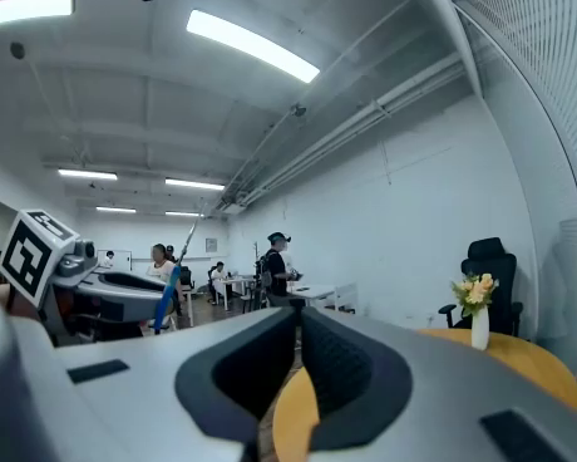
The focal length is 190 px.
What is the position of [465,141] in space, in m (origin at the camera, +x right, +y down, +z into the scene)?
(1.888, -0.919, 1.418)

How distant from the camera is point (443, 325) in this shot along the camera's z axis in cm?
165.5

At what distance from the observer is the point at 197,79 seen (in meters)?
2.113

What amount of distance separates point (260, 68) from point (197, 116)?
5.013 feet

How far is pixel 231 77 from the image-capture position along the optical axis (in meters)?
2.184

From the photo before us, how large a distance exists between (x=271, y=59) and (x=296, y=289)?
2.818m

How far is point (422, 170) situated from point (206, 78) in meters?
3.161

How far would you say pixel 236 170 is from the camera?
484.2cm

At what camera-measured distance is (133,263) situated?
5.444 meters

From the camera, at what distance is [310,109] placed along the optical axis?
2641 mm

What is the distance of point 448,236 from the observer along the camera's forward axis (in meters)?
1.664

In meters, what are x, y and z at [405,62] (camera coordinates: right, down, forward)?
(1.519, -2.165, 1.660)

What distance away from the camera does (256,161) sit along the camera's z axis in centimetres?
431.7

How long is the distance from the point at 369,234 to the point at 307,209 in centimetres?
140.5

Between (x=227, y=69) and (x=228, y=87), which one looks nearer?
(x=227, y=69)

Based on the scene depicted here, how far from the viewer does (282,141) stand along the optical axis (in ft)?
11.327

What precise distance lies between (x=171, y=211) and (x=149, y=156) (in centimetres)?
236.9

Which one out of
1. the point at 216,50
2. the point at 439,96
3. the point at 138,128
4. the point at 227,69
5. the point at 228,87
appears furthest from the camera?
the point at 138,128

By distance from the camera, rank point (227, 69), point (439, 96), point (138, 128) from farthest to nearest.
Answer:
1. point (138, 128)
2. point (227, 69)
3. point (439, 96)

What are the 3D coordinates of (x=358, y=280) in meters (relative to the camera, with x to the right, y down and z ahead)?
(1.012, 0.737, 2.656)

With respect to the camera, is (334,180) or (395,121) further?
(334,180)

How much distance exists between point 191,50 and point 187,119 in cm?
146.2

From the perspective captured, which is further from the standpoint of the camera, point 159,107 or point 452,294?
point 159,107
